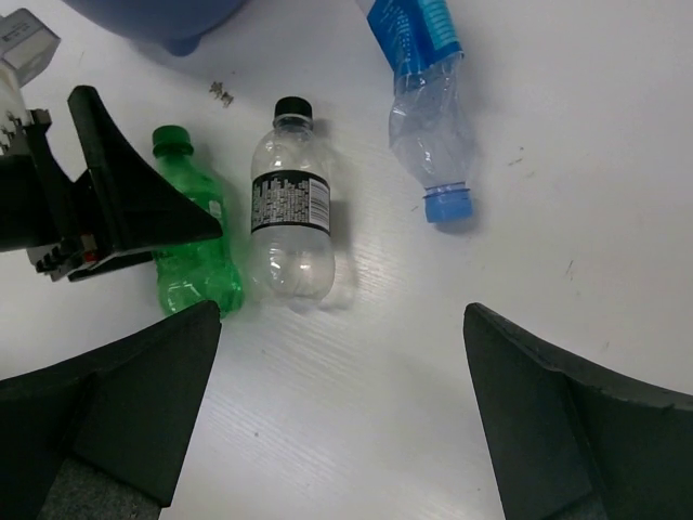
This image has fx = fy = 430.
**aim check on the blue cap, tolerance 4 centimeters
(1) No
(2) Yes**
(1) No

